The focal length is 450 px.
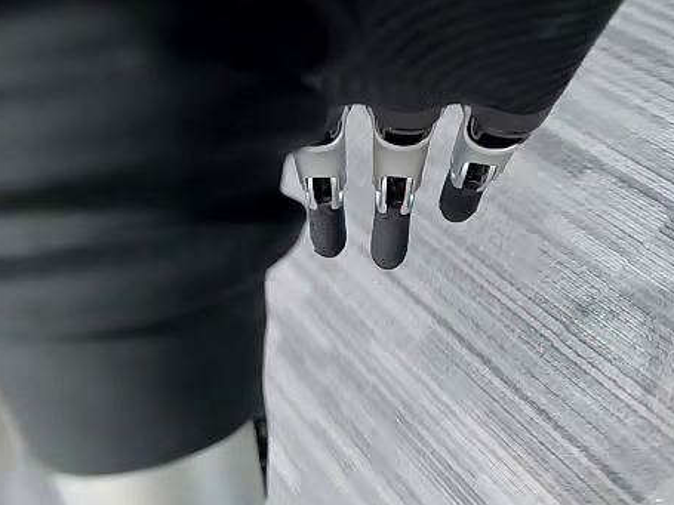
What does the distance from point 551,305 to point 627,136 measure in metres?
0.209

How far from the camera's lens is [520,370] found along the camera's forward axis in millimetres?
533

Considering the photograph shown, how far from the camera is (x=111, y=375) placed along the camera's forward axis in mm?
52

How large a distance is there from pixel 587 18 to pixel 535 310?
51.6 centimetres

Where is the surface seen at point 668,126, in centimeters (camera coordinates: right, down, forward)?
(36.4, -13.8, 47.8)

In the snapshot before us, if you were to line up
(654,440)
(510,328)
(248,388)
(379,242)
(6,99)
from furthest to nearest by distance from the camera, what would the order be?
1. (510,328)
2. (654,440)
3. (379,242)
4. (248,388)
5. (6,99)

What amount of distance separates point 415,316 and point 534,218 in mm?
204

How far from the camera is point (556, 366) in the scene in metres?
0.511

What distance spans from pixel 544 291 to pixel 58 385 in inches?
21.79

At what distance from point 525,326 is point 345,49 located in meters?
0.537

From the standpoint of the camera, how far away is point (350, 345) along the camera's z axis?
27.15 inches

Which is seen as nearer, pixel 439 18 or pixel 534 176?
pixel 439 18

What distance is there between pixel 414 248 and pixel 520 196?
15.9 cm

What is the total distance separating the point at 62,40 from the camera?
0.041m

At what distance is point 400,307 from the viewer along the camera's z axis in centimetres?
64.2

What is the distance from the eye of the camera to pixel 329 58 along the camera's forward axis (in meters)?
0.062

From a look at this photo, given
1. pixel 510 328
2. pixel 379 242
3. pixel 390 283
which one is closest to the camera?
pixel 379 242

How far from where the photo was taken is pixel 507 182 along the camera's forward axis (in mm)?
565

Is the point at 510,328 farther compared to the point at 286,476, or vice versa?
the point at 286,476

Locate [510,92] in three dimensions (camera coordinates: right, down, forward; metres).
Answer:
(0.032, -0.030, 0.084)

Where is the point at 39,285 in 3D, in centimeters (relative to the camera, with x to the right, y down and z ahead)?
(-3.0, 0.3, 4.7)

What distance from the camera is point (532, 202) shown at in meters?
0.546

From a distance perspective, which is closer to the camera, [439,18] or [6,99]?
[6,99]
